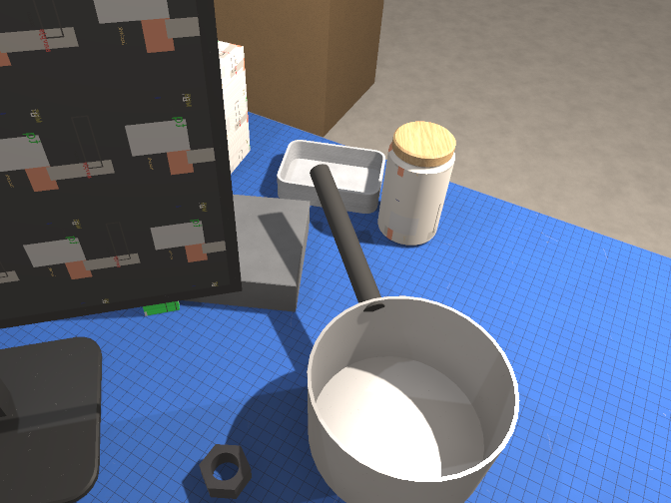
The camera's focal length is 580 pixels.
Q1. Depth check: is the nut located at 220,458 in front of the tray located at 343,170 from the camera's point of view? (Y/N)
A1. Y

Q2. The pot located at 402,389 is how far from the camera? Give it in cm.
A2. 56.8

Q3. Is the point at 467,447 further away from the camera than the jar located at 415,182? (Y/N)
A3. N

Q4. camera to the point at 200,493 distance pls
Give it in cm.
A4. 49.0

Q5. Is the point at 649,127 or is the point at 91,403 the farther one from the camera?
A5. point at 649,127

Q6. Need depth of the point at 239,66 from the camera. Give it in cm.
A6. 71.3

